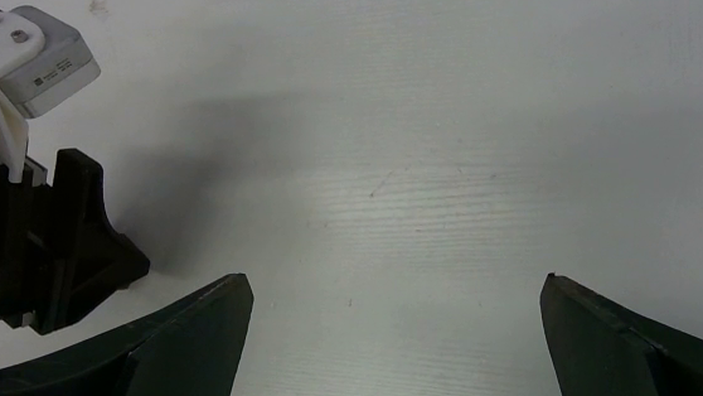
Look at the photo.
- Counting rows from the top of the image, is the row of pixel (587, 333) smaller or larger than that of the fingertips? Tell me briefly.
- The row number is larger for pixel (587, 333).
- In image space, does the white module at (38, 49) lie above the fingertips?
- Yep.
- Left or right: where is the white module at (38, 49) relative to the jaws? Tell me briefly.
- Going by the photo, left.
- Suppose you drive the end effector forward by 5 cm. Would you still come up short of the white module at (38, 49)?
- Yep
